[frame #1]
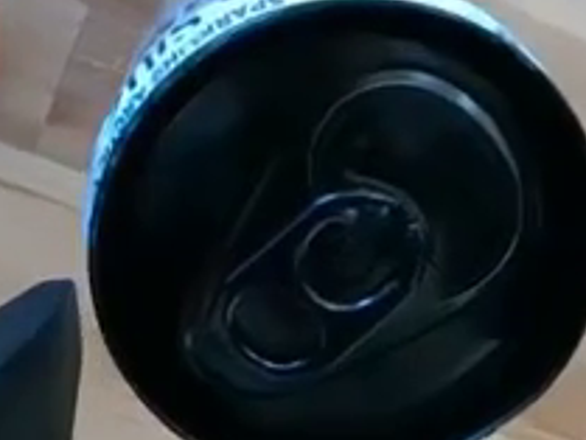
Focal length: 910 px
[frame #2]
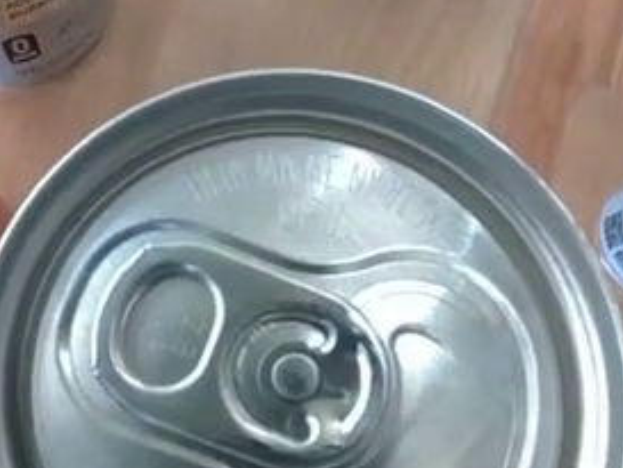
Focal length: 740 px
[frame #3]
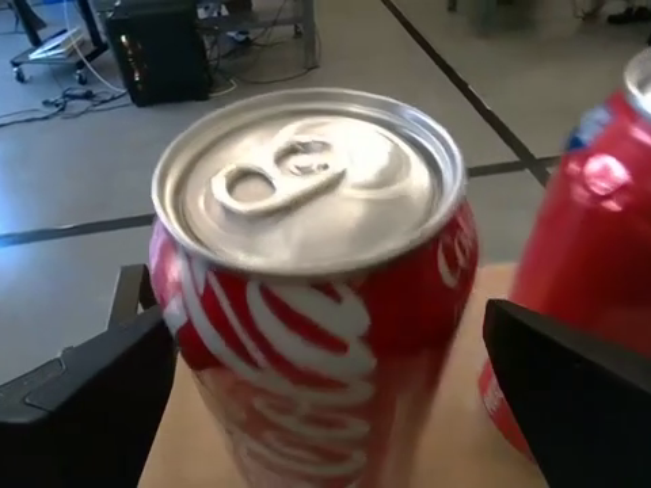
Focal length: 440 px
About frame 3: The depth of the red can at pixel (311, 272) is 7.1 cm.
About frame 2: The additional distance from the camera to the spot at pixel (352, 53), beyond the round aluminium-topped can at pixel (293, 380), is 13.6 cm.
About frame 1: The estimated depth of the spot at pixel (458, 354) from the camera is 11.8 cm.
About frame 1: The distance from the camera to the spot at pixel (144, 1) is 23.8 cm.
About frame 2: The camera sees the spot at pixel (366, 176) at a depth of 8.2 cm.
